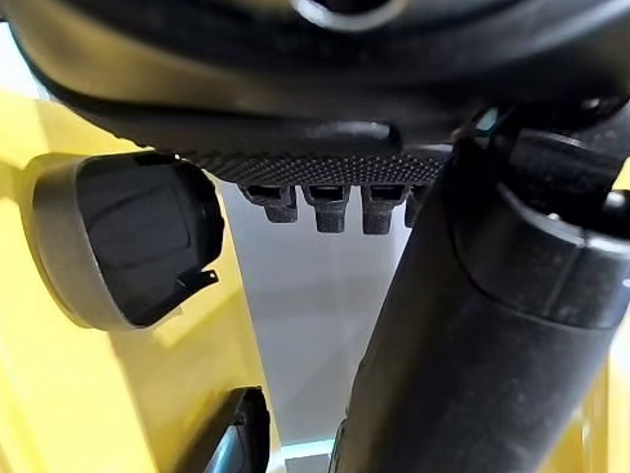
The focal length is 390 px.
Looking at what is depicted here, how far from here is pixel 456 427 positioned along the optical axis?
0.212 ft

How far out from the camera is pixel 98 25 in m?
0.049

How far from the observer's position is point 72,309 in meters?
0.319

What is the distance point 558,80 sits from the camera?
0.143ft

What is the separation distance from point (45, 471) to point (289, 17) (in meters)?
0.341

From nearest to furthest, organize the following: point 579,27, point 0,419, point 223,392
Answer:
1. point 579,27
2. point 0,419
3. point 223,392

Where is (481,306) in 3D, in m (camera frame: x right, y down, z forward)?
(0.025, 0.011, 0.055)

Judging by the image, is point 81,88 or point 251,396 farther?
point 251,396

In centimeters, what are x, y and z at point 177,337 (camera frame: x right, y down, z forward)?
(-15.4, 11.5, 45.5)

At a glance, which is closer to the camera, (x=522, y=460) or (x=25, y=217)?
(x=522, y=460)

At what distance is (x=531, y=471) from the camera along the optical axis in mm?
66

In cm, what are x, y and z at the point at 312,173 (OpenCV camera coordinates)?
(0.0, -1.3, 8.4)

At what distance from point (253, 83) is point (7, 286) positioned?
299 millimetres

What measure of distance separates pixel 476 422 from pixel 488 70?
0.055 m

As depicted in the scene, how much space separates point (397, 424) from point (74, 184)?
0.992 feet

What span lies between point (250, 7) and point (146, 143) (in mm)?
32

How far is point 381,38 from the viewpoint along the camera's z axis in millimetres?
44

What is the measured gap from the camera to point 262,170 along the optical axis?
0.085 meters

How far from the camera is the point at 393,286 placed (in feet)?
0.241

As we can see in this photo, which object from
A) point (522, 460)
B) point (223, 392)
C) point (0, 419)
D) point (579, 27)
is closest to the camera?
point (579, 27)

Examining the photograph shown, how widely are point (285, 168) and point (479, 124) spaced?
42 millimetres

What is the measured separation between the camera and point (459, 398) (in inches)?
2.44

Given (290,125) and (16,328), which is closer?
(290,125)
